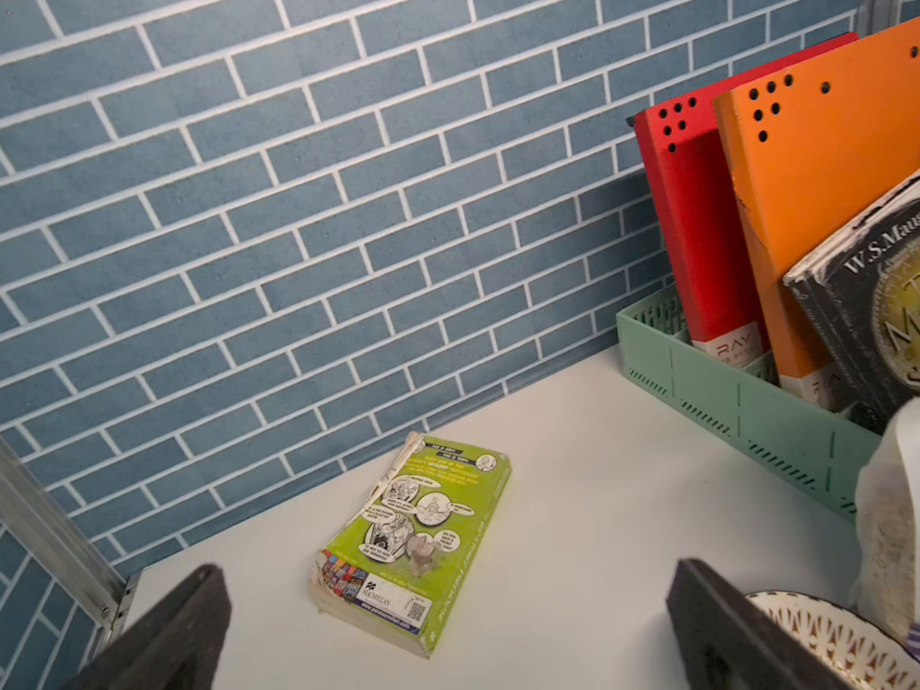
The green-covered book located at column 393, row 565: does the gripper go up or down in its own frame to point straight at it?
down
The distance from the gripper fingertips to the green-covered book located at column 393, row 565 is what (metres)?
~0.353 metres
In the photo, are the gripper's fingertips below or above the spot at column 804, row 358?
below
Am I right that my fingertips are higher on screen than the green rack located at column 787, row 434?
no
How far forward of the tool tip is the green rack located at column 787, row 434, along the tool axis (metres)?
~0.239 metres
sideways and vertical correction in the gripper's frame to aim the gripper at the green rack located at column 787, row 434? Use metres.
0.285 metres right; 0.176 metres down
